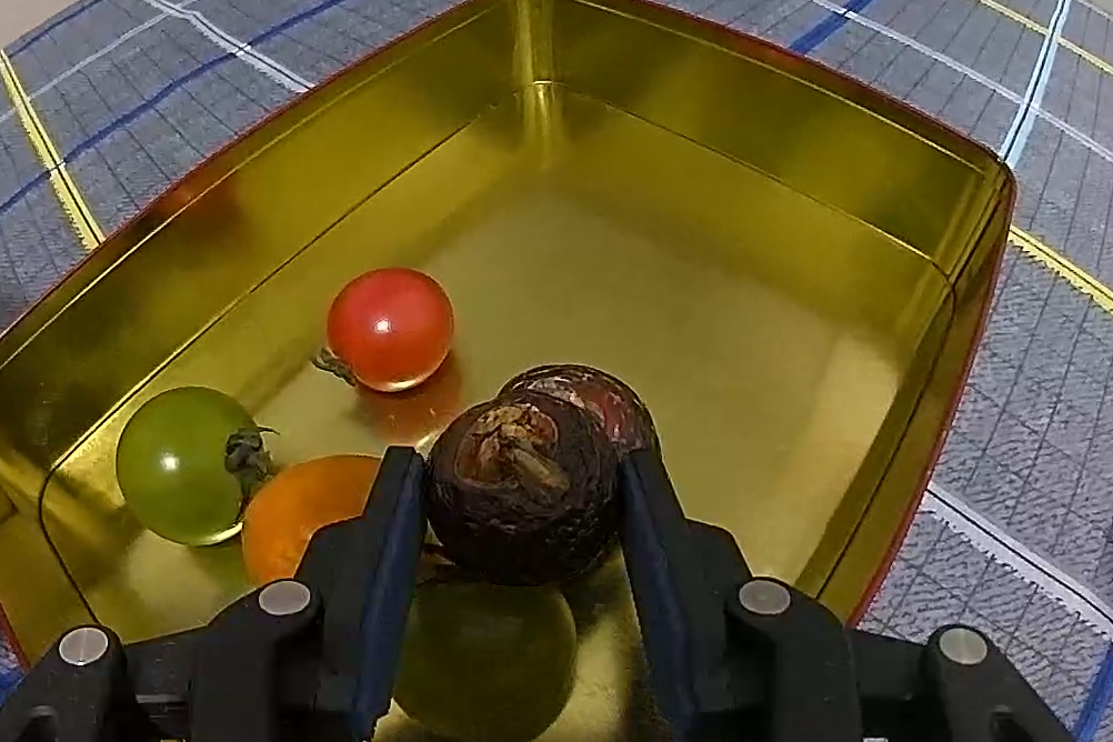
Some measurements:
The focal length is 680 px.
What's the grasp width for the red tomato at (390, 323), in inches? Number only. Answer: 1.2
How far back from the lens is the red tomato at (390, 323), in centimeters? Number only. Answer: 15.8
